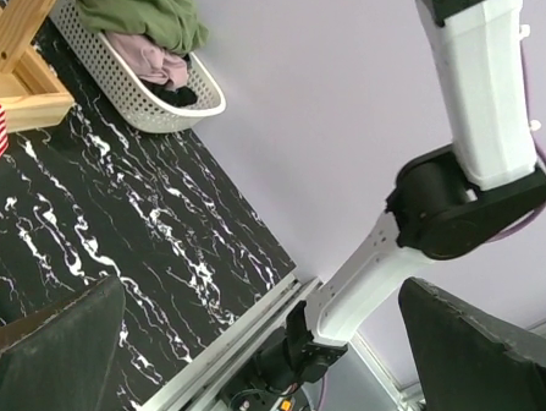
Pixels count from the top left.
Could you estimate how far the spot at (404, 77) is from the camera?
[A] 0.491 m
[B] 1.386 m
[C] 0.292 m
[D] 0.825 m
[D]
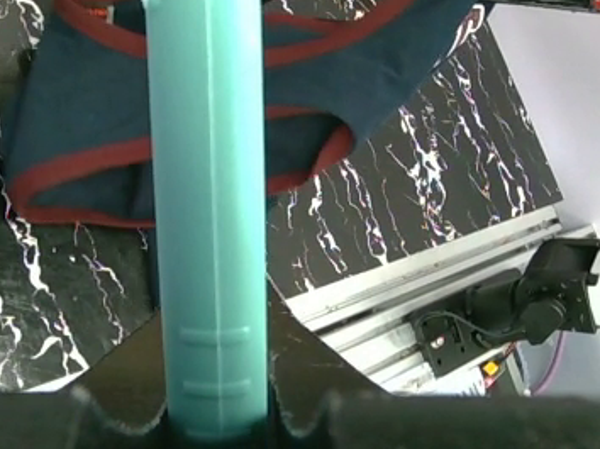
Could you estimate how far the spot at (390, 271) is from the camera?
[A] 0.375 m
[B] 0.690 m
[B]
